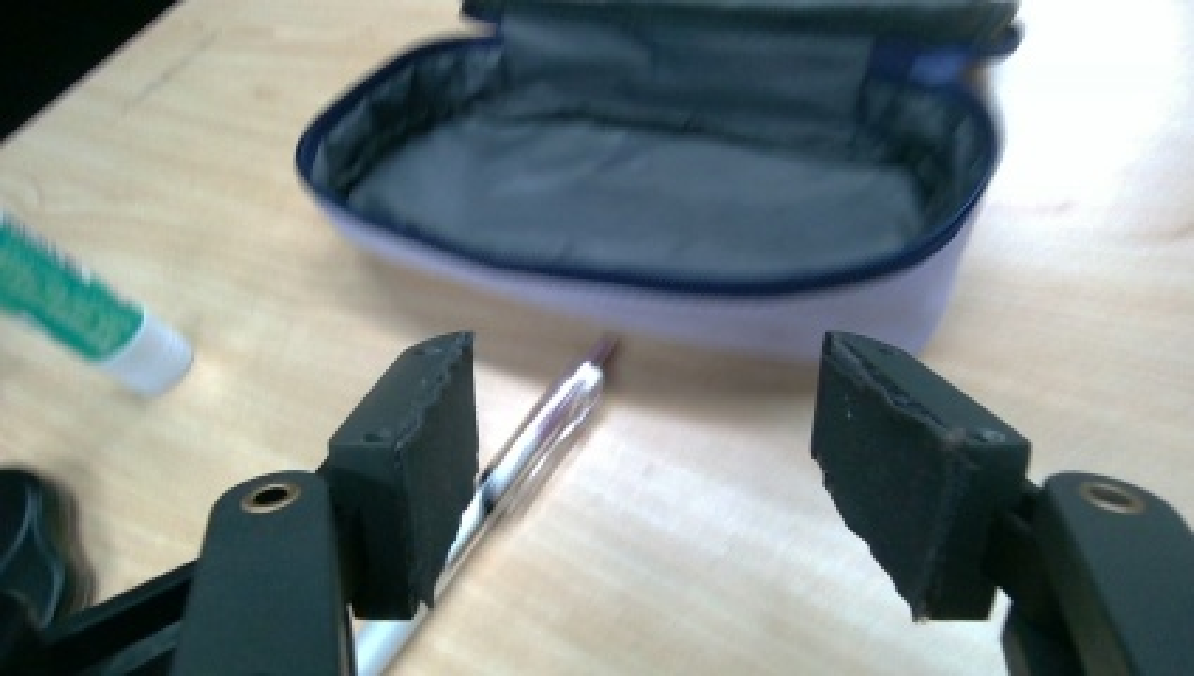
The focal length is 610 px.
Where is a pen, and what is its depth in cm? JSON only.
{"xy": [544, 423], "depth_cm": 19.2}
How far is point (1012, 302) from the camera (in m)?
0.182
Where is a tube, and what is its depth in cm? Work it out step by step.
Position in the image: (85, 319)
Edge pixels: (59, 343), (100, 282)
Size in the image = sqrt((100 - 59)^2 + (343 - 282)^2) = 73 px
Actual size: about 2.4 cm
Depth = focal length * actual size / size in the image = 610 * 2.4 / 73 = 20.1 cm
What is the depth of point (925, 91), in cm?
19.0
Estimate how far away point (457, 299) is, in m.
0.229
